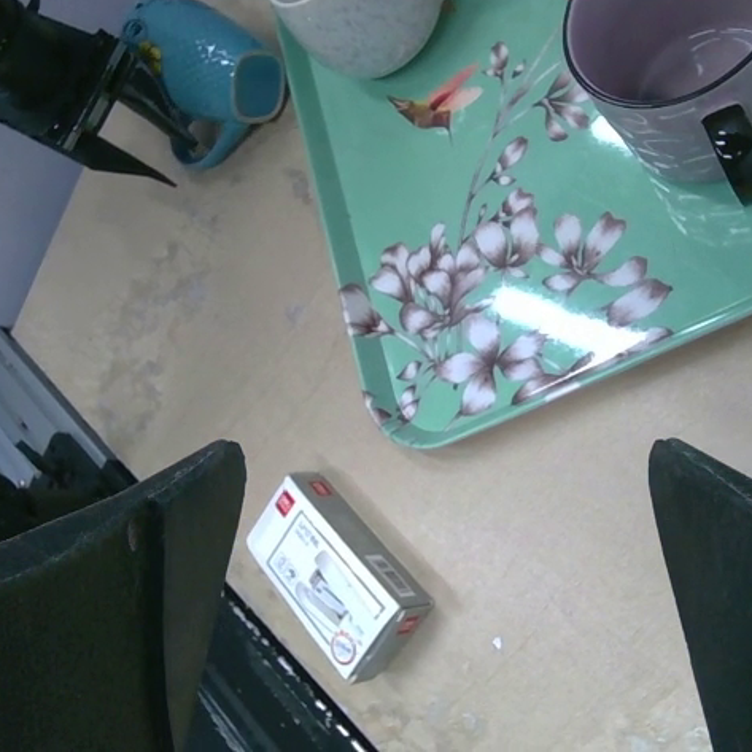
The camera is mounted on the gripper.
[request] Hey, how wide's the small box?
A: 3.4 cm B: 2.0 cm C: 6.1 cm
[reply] C: 6.1 cm
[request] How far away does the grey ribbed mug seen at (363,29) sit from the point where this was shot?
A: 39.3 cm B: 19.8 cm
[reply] A: 39.3 cm
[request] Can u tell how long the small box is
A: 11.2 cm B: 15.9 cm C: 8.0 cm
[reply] A: 11.2 cm
